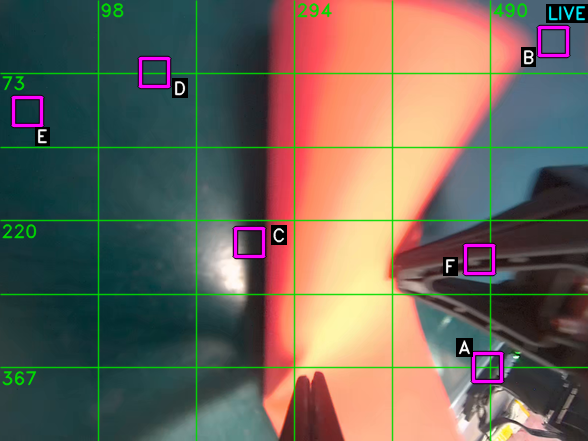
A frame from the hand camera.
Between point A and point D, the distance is forty-six centimetres.
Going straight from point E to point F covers fourteen centimetres.
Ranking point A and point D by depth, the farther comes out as point A.
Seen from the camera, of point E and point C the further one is point C.
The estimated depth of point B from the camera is fifteen centimetres.
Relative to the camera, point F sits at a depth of ten centimetres.
